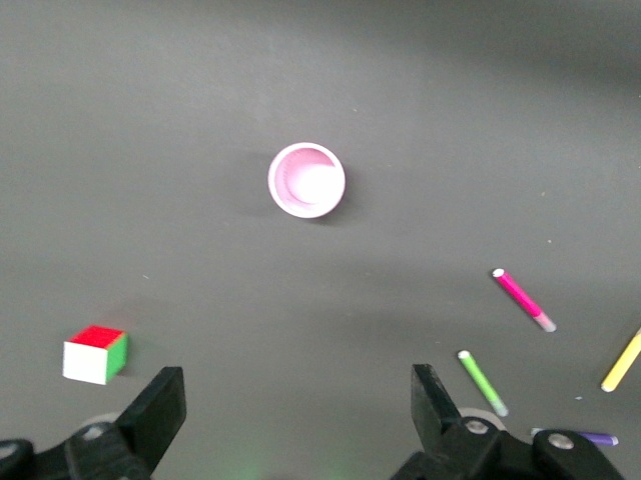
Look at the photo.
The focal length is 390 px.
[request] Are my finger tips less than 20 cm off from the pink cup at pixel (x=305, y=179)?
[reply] no
